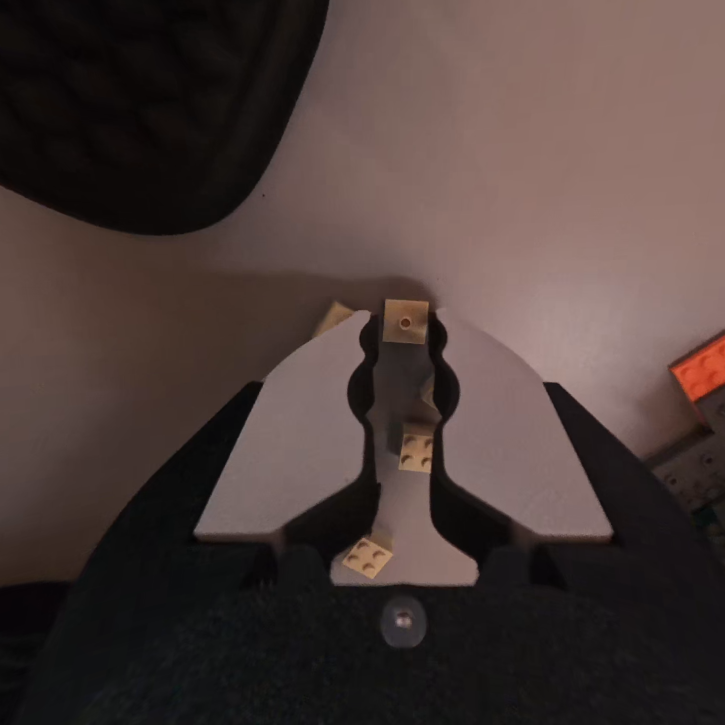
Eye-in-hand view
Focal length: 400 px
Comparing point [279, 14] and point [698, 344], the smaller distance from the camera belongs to point [279, 14].
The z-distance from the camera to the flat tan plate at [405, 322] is 143 mm.
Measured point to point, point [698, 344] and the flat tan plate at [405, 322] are 115 mm apart.
